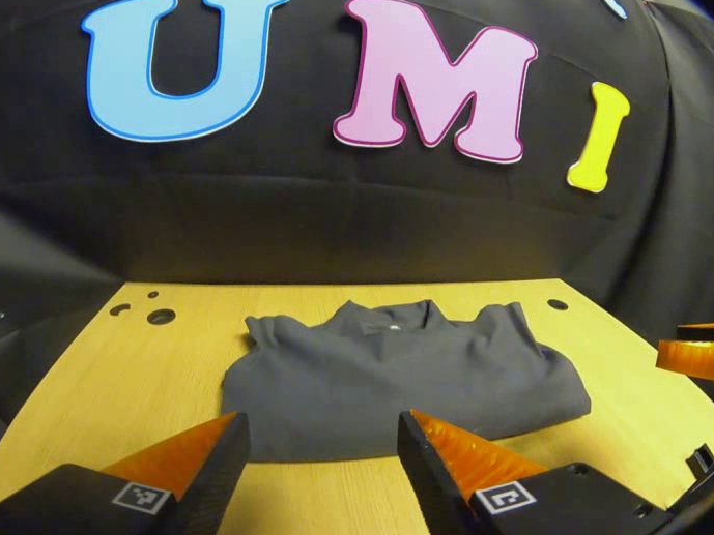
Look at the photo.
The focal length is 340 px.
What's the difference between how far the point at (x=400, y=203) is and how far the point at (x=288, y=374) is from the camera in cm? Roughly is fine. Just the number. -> 16
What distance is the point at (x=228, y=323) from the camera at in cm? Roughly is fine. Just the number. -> 53
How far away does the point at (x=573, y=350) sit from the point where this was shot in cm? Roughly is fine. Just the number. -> 48
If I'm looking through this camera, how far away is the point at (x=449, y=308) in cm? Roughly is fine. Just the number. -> 62
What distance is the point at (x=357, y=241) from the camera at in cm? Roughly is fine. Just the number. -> 62
